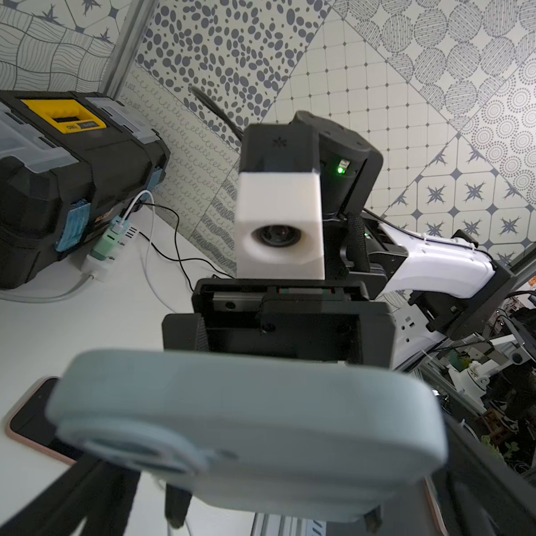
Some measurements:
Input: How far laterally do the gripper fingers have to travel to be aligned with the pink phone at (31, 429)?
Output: 293 mm left
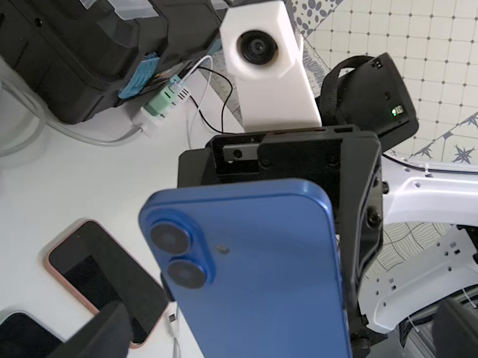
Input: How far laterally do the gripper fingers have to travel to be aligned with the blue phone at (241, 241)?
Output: 15 mm left
